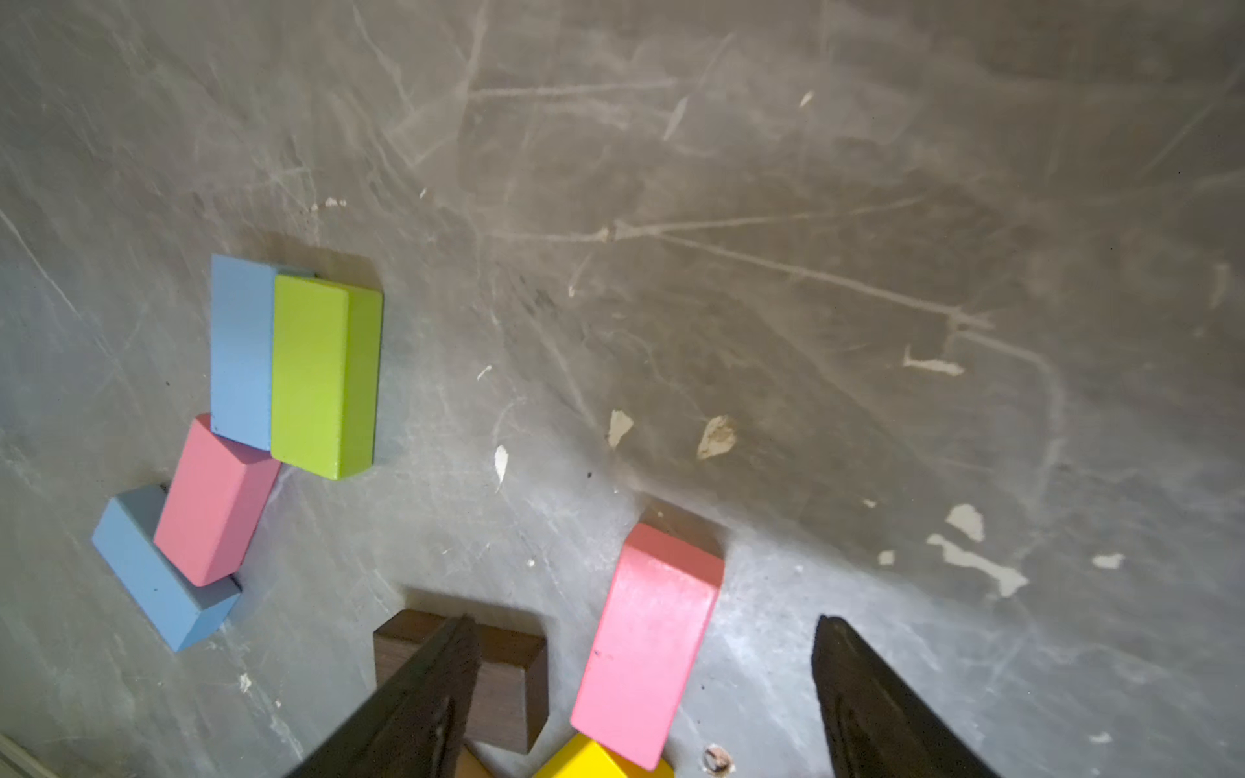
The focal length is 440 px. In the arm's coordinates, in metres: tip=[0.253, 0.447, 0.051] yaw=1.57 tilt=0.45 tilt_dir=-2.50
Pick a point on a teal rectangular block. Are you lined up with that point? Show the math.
Teal rectangular block: pixel (188, 609)
Where the gripper would land: (664, 582)
Error right in the image ~ -0.195 m
Error up in the image ~ -0.039 m
Image right, in the arm's axes = (cos(yaw), sin(yaw)) = (cos(1.57), sin(1.57)) = (0.001, 1.000)
Image up, in the arm's axes = (-sin(yaw), cos(yaw)) = (-1.000, 0.001)
Move = error right * image right + error up * image up = -0.195 * (0.001, 1.000) + (-0.039) * (-1.000, 0.001) = (0.039, -0.195) m
Goal = tip + move = (0.253, 0.447) + (0.039, -0.195) = (0.292, 0.252) m
Length of the move = sqrt(0.039**2 + (-0.195)**2) = 0.199 m
Lined up (within 0.02 m)? 0.199 >= 0.02, so no
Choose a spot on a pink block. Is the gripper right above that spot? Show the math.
Pink block: pixel (227, 474)
Where the gripper would land: (664, 582)
Error right in the image ~ -0.163 m
Error up in the image ~ 0.015 m
Image right, in the arm's axes = (cos(yaw), sin(yaw)) = (cos(1.57), sin(1.57)) = (0.001, 1.000)
Image up, in the arm's axes = (-sin(yaw), cos(yaw)) = (-1.000, 0.001)
Move = error right * image right + error up * image up = -0.163 * (0.001, 1.000) + 0.015 * (-1.000, 0.001) = (-0.015, -0.163) m
Goal = tip + move = (0.253, 0.447) + (-0.015, -0.163) = (0.238, 0.284) m
Length of the move = sqrt((-0.015)**2 + (-0.163)**2) = 0.164 m
Lined up (within 0.02 m)? 0.164 >= 0.02, so no
